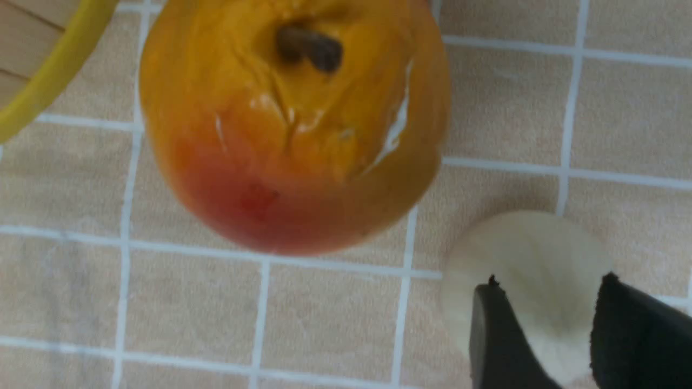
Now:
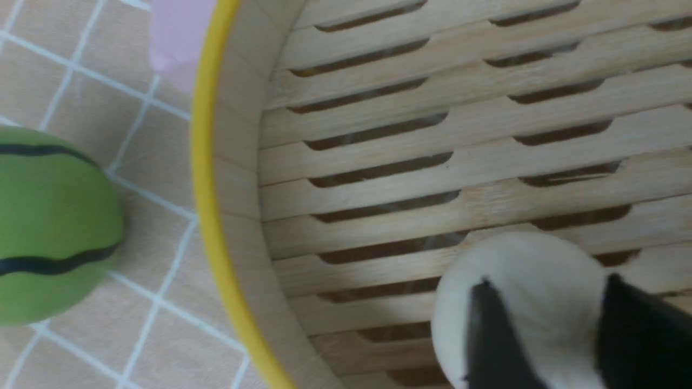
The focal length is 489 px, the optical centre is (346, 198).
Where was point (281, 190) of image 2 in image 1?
out of view
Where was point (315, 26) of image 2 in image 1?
out of view
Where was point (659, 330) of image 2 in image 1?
on the gripper
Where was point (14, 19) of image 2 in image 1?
out of view
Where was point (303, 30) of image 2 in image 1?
out of view
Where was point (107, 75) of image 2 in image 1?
out of view
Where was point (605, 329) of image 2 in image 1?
on the gripper
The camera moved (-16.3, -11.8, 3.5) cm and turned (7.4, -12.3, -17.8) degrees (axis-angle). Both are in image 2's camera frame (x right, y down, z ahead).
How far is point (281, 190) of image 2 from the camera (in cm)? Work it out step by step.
Match in image 1: out of view, so can't triangulate
Estimated depth ~ 18.3 cm
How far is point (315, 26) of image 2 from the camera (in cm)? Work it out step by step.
Match in image 1: out of view, so can't triangulate
Estimated depth ~ 19.1 cm
